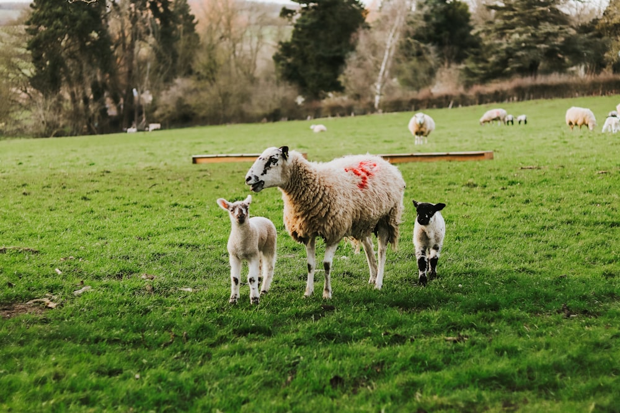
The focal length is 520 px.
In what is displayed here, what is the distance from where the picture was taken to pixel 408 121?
40.9 meters

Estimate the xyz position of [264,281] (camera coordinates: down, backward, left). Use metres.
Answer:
(1.01, -6.98, 0.61)

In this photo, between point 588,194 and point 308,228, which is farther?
point 588,194

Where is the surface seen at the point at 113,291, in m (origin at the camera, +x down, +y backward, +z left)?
(1.11, -6.80, 2.58)

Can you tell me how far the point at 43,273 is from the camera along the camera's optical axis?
738cm

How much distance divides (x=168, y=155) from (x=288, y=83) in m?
41.3

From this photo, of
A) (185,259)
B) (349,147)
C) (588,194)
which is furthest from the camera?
(349,147)

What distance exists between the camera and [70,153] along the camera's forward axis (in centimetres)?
2466

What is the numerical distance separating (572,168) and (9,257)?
1311cm

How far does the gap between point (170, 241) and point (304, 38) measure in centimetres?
5458

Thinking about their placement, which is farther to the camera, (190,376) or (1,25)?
(1,25)

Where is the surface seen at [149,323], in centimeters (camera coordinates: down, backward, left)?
(130, -573, 178)

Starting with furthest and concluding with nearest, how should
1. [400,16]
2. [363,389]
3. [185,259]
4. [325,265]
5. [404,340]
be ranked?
1. [400,16]
2. [185,259]
3. [325,265]
4. [404,340]
5. [363,389]

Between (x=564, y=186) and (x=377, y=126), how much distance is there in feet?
89.1

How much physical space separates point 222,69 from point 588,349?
5974cm

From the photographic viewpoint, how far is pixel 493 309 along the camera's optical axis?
610 centimetres

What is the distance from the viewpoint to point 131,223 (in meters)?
10.7

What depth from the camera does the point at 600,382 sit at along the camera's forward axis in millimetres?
4270

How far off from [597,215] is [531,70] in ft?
155

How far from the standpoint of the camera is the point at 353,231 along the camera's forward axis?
23.4 ft

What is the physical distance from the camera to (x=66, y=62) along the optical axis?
39812 millimetres

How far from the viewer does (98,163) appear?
66.7ft

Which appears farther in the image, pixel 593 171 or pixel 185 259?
pixel 593 171
